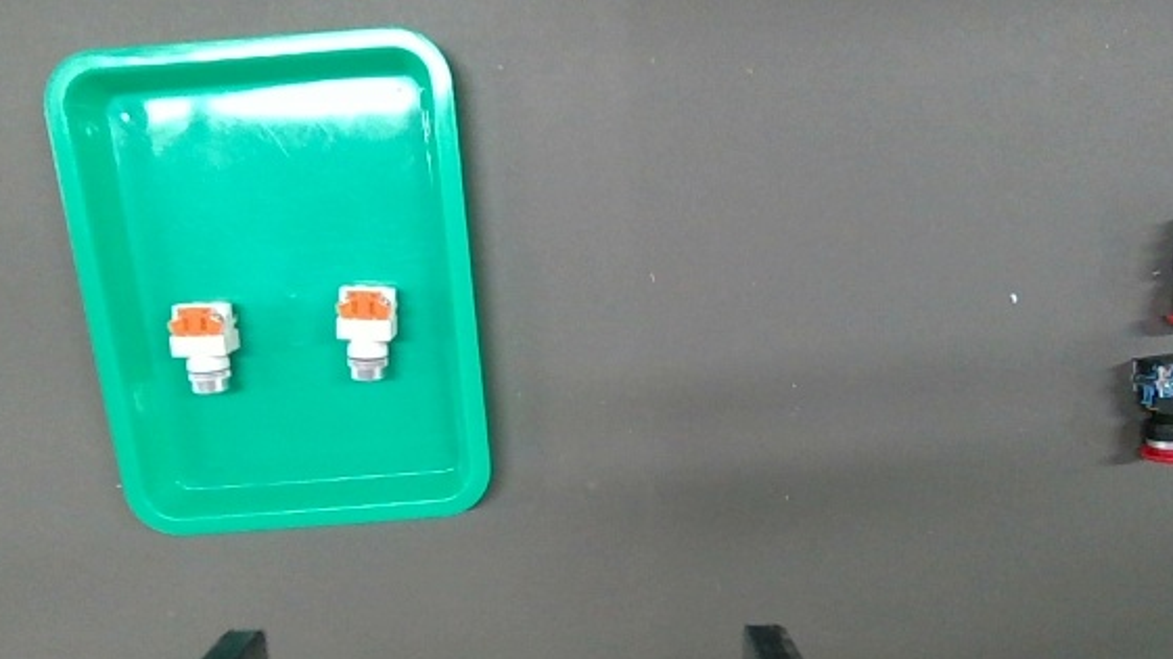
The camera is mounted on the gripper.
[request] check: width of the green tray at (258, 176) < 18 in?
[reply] Yes.
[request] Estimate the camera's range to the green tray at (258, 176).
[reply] Looks like 55.7 cm.
